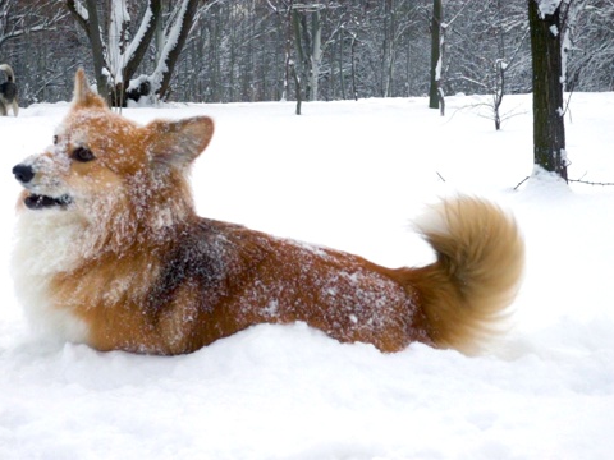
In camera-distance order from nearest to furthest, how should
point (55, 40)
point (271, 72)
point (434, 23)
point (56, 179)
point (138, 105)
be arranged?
point (56, 179)
point (138, 105)
point (434, 23)
point (55, 40)
point (271, 72)

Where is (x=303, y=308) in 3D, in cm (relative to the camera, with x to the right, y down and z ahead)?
(-1, 34, 245)

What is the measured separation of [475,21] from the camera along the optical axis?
3309 cm

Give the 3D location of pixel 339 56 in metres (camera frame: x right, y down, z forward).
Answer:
(2.25, -12.05, 39.78)

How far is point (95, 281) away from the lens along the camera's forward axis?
2482 millimetres

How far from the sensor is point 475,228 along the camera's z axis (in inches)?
106

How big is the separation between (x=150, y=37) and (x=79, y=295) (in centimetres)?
1390

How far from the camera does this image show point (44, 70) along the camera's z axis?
3599 centimetres

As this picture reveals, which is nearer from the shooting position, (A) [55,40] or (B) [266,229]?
(B) [266,229]

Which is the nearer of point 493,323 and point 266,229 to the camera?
point 493,323

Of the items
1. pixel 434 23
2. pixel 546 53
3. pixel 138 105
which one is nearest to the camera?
pixel 546 53

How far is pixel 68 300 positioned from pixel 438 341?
1671mm

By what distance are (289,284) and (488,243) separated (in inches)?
37.4

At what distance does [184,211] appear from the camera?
2650 mm

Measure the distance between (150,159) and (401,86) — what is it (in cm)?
4421

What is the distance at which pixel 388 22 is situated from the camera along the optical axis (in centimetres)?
3767

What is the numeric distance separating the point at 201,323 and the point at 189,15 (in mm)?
14387

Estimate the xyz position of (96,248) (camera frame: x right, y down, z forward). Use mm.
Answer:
(-939, 83, 2501)

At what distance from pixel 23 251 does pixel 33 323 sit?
1.11ft

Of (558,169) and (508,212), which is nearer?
(508,212)

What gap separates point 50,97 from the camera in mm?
39740

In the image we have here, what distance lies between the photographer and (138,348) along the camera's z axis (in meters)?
2.45

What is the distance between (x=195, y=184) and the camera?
748 centimetres
